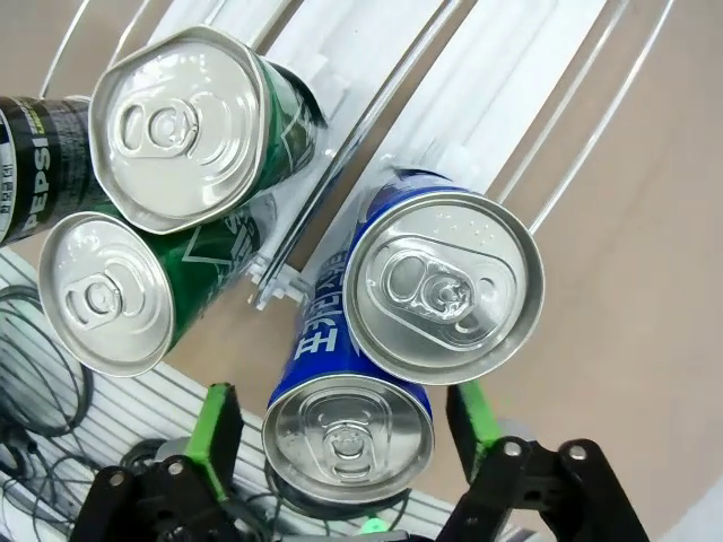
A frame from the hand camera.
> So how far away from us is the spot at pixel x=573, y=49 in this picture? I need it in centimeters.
Around 19.2cm.
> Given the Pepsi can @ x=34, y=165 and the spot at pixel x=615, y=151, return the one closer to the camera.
The Pepsi can @ x=34, y=165 is nearer the lens.
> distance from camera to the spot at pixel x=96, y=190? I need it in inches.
5.5in from the camera.
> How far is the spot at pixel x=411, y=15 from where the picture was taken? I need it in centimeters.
Looks like 19.1cm.
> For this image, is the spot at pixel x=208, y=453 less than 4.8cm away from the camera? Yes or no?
No
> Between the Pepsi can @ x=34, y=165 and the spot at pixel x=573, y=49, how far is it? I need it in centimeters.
About 26.7cm, straight-line.
